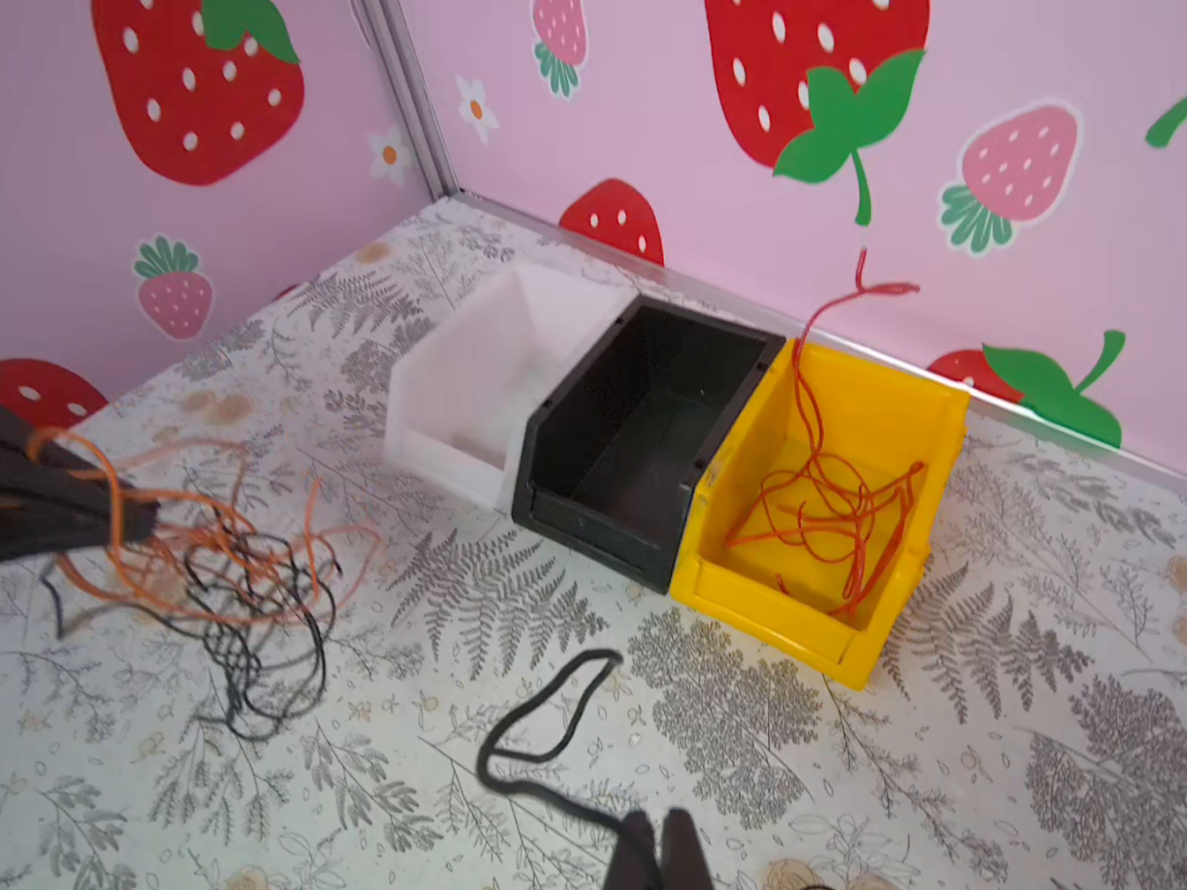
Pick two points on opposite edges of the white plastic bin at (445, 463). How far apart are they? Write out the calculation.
Physical size: about 18.9 cm
Edges: (426, 480), (551, 267)
Size in pixels = sqrt((551 - 426)^2 + (480 - 267)^2) = 247 px
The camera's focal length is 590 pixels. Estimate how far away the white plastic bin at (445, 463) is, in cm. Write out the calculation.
Depth = focal length * physical size / size in pixels = 590 * 18.9 / 247 = 45.1 cm
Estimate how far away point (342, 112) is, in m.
0.663
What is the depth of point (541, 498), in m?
0.388
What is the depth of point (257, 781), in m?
0.342
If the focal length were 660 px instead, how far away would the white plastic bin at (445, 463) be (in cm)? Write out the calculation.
Depth = focal length * physical size / size in pixels = 660 * 18.9 / 247 = 50.5 cm
